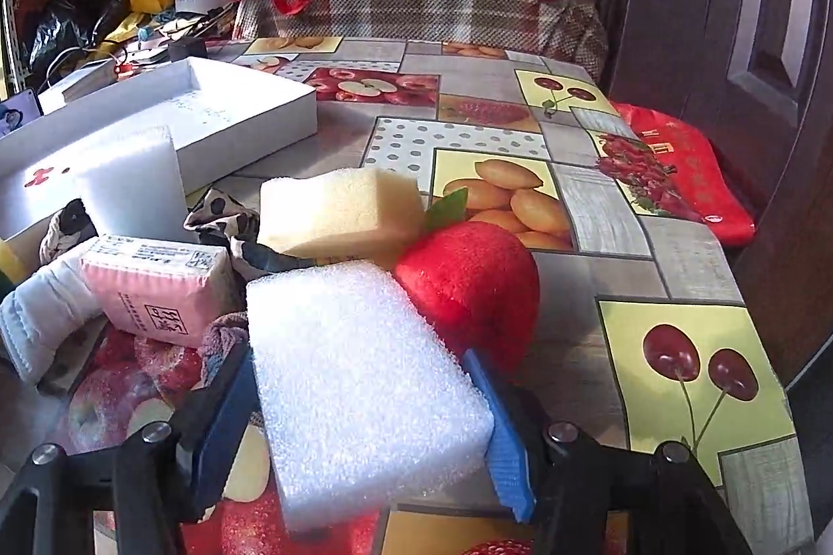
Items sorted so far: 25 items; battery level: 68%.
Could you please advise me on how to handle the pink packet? Grip it gently by its sides so the wrapping doesn't get crushed or torn.
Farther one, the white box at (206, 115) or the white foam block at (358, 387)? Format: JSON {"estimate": "white box"}
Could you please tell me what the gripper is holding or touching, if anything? A white foam block
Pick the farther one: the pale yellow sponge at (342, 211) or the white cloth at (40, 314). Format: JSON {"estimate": "white cloth"}
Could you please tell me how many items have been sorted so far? So far, 25 items have been sorted.
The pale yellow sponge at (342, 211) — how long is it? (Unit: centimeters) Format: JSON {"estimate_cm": 6.4}
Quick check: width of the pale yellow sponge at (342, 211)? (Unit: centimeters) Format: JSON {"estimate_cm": 3.4}
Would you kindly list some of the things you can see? Foam blocks, pink packet, red plush, open tray, cloths
